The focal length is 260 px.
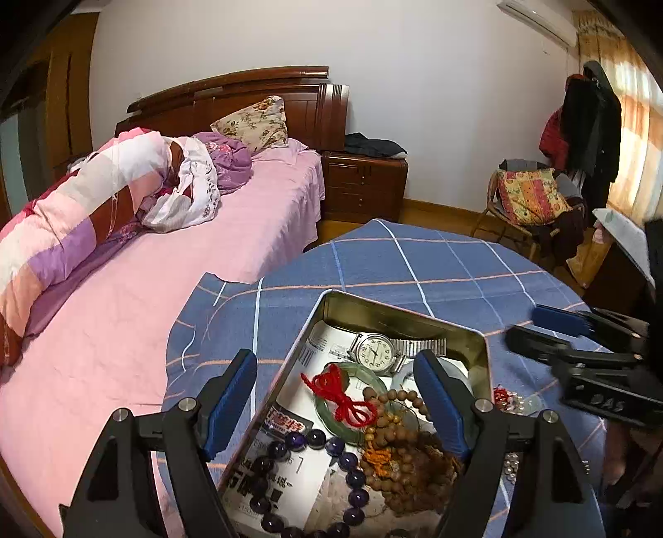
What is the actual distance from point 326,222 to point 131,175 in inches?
49.80

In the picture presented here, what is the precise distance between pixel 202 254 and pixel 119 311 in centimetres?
25.2

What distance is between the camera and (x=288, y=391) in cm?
17.5

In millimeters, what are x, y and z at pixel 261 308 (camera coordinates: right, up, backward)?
(-71, -22, -245)

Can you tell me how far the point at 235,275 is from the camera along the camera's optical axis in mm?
524

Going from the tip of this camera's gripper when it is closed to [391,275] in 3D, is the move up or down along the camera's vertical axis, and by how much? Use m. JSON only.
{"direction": "up", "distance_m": 0.047}

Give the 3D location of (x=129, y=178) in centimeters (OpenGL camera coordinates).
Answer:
(-58.3, 30.4, -50.3)

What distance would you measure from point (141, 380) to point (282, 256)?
1.726 feet

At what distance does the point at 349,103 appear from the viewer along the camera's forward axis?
1.478 meters

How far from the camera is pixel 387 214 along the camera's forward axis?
1.609 meters

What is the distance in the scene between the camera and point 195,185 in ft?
2.307

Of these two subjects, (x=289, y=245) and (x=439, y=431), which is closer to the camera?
(x=439, y=431)

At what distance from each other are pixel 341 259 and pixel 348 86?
5.155 ft

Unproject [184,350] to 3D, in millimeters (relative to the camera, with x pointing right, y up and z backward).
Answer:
(-224, -97, -327)

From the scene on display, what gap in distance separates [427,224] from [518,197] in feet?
2.554

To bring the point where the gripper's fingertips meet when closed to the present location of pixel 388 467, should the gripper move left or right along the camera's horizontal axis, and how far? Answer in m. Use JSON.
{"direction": "right", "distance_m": 0.035}

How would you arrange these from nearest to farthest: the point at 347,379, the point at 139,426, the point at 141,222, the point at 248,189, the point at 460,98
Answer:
1. the point at 139,426
2. the point at 347,379
3. the point at 141,222
4. the point at 248,189
5. the point at 460,98

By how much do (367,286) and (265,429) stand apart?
0.186 m

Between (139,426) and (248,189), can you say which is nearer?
(139,426)

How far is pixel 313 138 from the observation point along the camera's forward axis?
144.5 cm

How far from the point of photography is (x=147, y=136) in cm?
55.6

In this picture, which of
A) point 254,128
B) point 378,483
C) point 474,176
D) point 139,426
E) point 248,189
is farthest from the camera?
point 474,176

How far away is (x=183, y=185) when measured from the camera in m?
0.681

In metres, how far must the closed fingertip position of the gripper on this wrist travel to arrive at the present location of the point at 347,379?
0.068

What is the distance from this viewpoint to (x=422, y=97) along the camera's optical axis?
1.397 metres

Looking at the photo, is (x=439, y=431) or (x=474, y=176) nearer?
(x=439, y=431)

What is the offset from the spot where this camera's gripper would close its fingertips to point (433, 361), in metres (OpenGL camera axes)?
(0.042, 0.003, 0.031)
